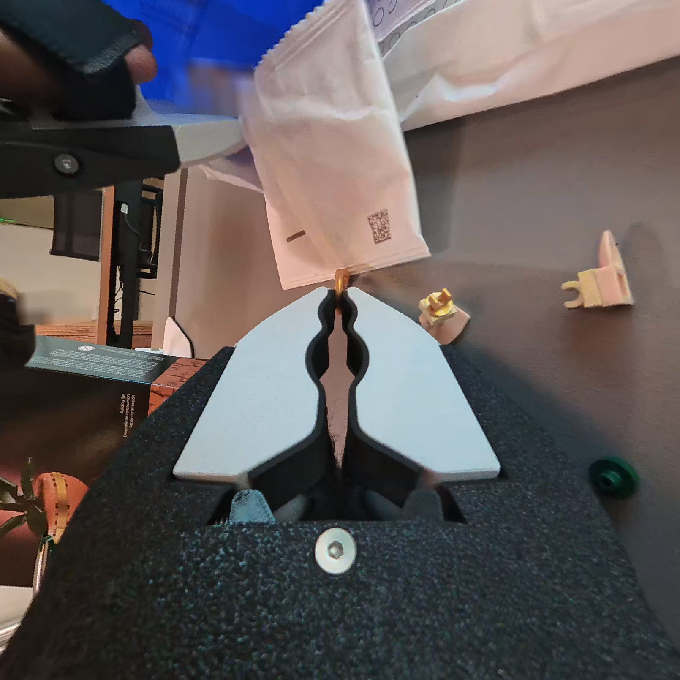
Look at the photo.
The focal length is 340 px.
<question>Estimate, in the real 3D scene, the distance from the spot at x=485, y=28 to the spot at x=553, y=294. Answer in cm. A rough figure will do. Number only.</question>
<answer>7</answer>
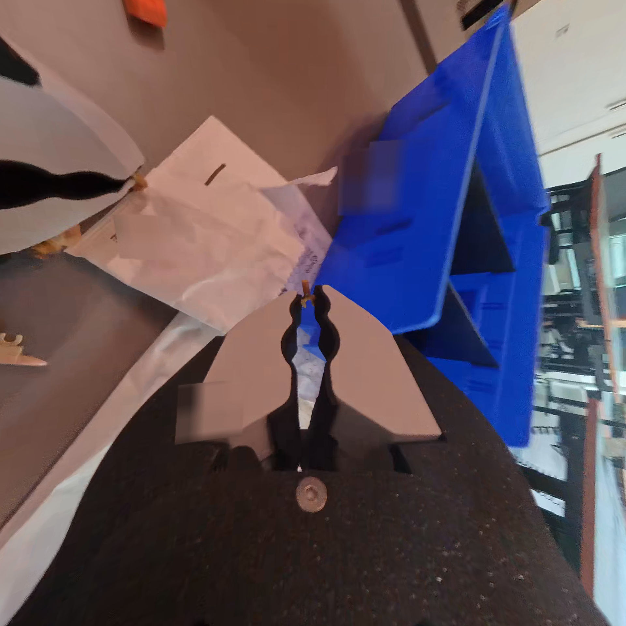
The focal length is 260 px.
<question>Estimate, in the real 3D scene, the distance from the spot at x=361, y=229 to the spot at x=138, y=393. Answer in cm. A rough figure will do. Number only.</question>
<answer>16</answer>
